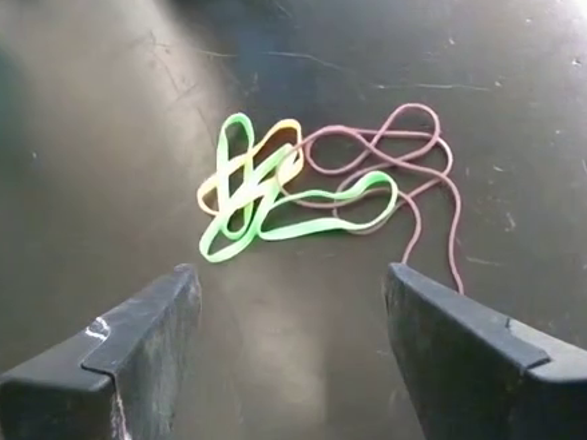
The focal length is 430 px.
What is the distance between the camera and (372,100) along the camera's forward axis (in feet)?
0.850

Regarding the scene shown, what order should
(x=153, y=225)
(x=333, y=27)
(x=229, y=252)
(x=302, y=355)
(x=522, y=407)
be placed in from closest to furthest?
(x=522, y=407), (x=302, y=355), (x=229, y=252), (x=153, y=225), (x=333, y=27)

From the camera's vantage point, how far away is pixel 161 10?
33.9 centimetres

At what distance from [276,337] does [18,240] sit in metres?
0.189

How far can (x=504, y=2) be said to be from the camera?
0.879ft

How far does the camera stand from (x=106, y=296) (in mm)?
244

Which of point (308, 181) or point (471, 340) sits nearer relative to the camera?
point (471, 340)

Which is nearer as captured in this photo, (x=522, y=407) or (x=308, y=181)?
(x=522, y=407)

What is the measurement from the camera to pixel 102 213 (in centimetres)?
26.9

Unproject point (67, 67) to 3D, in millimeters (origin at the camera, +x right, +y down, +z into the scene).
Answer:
(-182, -123, 336)

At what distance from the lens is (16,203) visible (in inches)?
11.37

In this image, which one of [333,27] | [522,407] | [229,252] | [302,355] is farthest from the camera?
[333,27]

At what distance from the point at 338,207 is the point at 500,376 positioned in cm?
17.2

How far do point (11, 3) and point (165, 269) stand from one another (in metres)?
0.347

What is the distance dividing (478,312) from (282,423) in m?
0.145

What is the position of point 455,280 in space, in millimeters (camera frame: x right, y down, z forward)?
(74, 28, 208)

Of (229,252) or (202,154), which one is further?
(202,154)

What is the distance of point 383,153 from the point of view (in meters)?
0.243

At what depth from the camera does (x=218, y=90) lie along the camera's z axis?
0.948ft

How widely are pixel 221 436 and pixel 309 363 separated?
53 millimetres

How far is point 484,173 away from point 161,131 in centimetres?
19.6

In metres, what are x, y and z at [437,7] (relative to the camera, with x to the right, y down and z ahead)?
(0.089, -0.132, 0.277)

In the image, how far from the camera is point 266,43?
297 mm
